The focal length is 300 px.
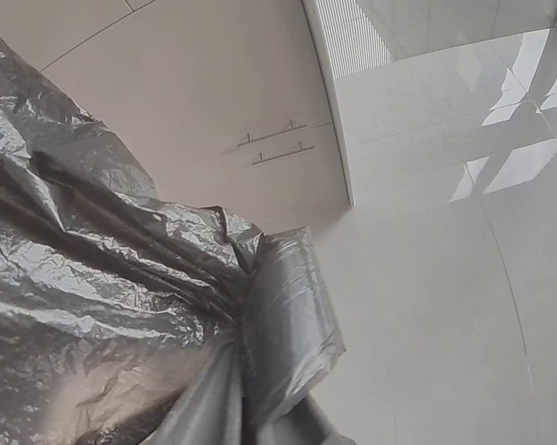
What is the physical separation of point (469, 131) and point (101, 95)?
110.5 cm

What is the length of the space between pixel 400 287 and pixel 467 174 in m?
0.425

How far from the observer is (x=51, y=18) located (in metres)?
0.284

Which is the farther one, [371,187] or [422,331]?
[371,187]

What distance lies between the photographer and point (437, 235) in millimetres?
858

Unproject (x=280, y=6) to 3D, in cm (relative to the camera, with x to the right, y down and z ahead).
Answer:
(1.0, -29.7, 34.8)

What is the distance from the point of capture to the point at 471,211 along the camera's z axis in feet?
2.767

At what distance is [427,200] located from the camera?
0.899 m

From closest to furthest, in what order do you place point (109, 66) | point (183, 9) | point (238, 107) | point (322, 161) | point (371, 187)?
point (183, 9), point (109, 66), point (238, 107), point (322, 161), point (371, 187)

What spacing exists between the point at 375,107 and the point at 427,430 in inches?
42.09

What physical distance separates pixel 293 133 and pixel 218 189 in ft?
0.935

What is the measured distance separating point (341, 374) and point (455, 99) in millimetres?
1017

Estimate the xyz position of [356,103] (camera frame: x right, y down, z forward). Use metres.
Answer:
(0.315, -0.460, 1.097)

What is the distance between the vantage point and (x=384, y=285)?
33.82 inches

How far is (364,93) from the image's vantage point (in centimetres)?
110.3

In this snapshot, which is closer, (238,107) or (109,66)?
(109,66)

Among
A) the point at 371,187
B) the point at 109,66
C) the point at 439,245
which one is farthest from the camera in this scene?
the point at 371,187

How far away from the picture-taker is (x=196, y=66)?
0.423m

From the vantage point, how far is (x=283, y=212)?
3.261ft

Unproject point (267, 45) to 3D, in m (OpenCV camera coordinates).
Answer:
(-0.011, -0.271, 0.408)

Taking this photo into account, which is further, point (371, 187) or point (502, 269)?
point (371, 187)

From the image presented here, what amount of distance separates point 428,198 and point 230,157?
63.7cm

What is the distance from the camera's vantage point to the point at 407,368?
0.763 meters
